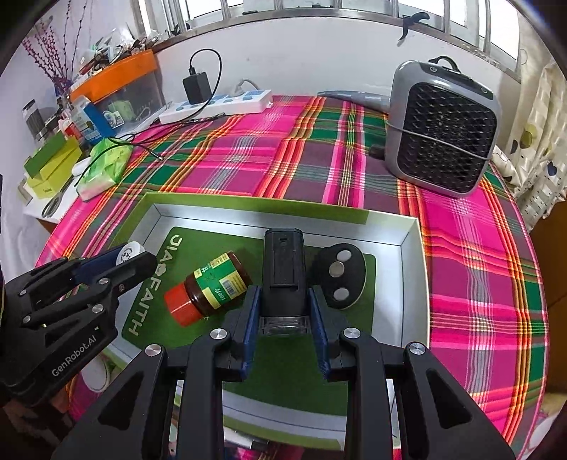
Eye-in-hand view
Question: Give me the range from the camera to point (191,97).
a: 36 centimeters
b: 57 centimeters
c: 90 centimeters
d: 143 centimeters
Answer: a

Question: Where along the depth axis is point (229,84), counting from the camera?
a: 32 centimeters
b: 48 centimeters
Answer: b

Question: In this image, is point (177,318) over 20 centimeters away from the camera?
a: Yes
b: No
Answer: b

